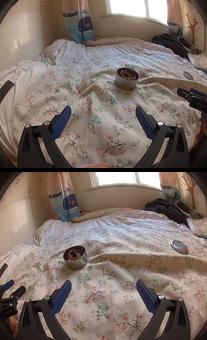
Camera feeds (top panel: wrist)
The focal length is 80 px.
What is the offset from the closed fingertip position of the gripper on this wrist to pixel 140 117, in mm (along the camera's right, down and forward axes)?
(51, 10, -40)

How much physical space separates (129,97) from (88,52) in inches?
24.52

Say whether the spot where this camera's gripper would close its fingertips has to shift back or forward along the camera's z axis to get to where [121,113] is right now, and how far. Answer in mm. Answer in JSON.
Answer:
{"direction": "forward", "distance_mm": 83}

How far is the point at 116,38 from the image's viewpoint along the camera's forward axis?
895 millimetres

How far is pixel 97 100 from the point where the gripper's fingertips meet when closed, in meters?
0.128

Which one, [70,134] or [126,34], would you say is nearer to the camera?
[70,134]

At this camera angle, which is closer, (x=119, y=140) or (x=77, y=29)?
(x=119, y=140)

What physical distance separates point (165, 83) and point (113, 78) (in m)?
0.252

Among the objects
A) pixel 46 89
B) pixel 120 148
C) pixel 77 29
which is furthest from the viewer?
pixel 77 29

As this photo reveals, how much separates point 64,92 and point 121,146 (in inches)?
10.61

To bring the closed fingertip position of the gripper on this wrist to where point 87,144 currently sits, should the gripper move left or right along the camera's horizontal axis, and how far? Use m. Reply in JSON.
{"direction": "left", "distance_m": 0.033}

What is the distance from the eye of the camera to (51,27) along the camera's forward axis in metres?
0.723

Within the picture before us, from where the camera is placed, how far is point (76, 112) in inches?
8.15

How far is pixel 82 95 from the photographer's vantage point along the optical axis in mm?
300

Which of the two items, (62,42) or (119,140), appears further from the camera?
(62,42)

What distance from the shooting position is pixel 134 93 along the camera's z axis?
0.924 feet

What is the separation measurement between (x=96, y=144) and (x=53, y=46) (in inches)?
34.23

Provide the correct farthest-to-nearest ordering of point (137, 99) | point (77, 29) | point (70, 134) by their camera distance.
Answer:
point (77, 29) → point (137, 99) → point (70, 134)

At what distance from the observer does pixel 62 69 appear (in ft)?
1.526

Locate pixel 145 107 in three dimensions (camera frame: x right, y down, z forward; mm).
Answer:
(136, 75, 221)

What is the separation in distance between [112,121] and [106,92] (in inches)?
4.14

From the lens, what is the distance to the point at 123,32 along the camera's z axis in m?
0.947

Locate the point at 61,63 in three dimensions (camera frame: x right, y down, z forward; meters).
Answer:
(-0.303, -0.150, 0.517)

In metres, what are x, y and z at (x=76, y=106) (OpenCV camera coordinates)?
(-0.080, 0.069, 0.230)

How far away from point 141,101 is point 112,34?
1059mm

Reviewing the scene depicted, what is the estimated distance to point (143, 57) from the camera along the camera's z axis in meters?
0.554

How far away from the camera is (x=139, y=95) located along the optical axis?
0.890 feet
